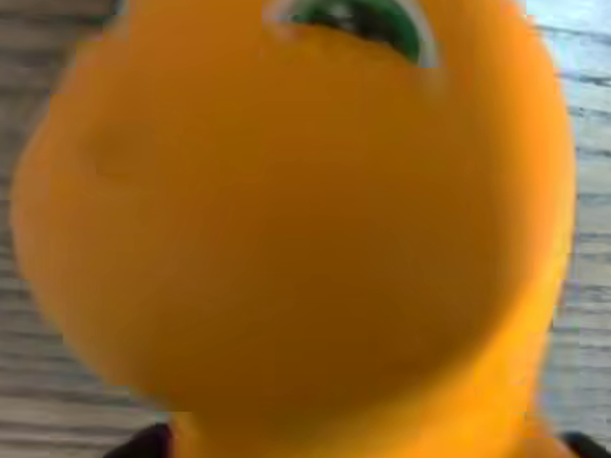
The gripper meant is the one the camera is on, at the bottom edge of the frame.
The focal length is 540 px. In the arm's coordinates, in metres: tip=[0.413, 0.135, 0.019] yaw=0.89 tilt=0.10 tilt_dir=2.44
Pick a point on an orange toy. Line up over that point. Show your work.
Orange toy: pixel (295, 179)
Spot straight below the gripper: (366, 360)
Error right in the picture ≈ -0.006 m
Error up in the picture ≈ 0.054 m
Picture right, in the arm's axes = (cos(yaw), sin(yaw)) = (cos(0.89), sin(0.89)) = (0.629, 0.777)
Picture up, in the arm's axes = (-sin(yaw), cos(yaw)) = (-0.777, 0.629)
Move = error right × picture right + error up × picture up = -0.006 × (0.629, 0.777) + 0.054 × (-0.777, 0.629) = (-0.046, 0.029) m
New position = tip + move = (0.413, 0.135) + (-0.046, 0.029) = (0.367, 0.164) m
Distance to move = √((-0.046)² + 0.029²) = 0.054 m
Already lined up (within 0.02 m)? 0.054 ≥ 0.02, so no
